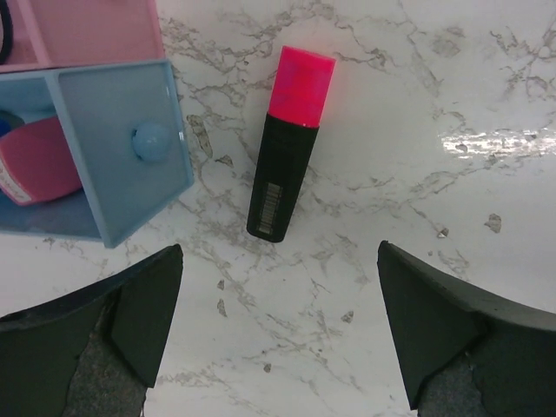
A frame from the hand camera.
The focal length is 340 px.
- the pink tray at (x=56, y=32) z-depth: 4.9 inches
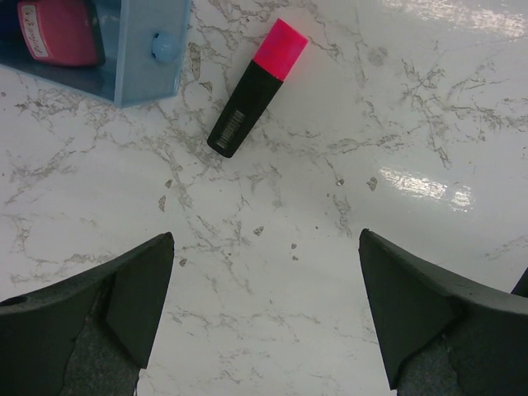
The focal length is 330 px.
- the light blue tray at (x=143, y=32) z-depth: 7.6 inches
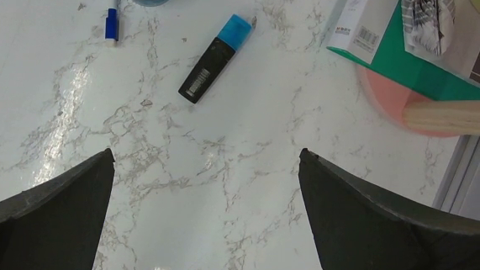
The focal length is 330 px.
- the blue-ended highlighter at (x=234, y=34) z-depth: 13.9 inches
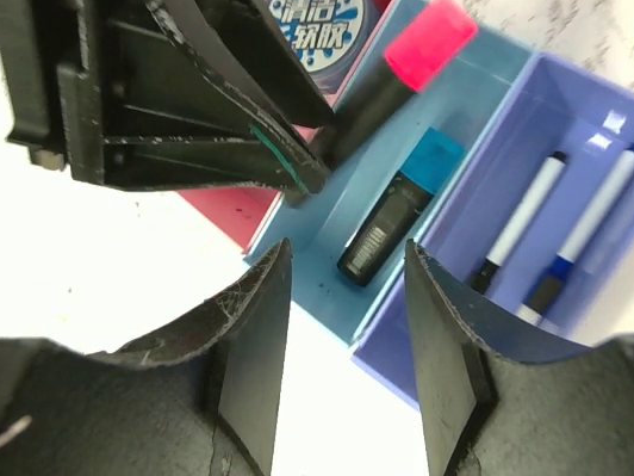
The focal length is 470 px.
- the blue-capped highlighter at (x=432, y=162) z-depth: 10.8 inches
